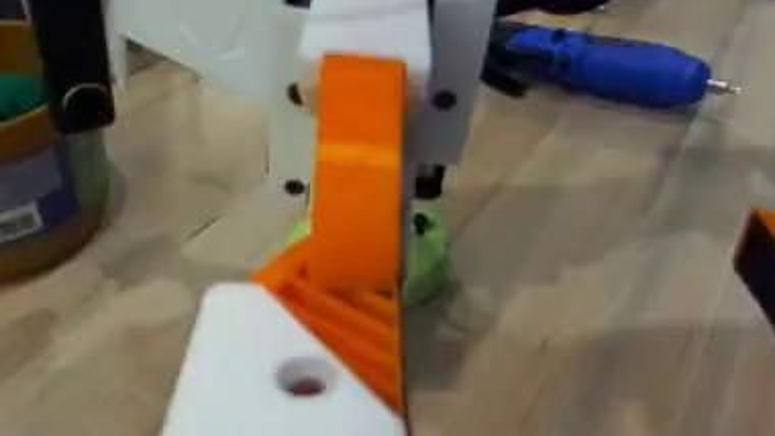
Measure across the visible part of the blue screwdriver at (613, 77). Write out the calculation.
True size ≈ 4.7 cm
Endpoints: (610, 99), (619, 38)
Apparent size = √((619 − 610)² + (99 − 38)²) = 62 px
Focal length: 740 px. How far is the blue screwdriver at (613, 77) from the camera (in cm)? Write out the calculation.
Distance from the camera = focal length × true size ÷ apparent size = 740 × 4.7 ÷ 62 = 56.1 cm
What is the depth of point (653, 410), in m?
0.349
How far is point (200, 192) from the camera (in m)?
0.484
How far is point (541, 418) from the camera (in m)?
0.344
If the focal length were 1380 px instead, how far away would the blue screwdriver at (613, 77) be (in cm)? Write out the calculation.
Distance from the camera = focal length × true size ÷ apparent size = 1380 × 4.7 ÷ 62 = 104.6 cm
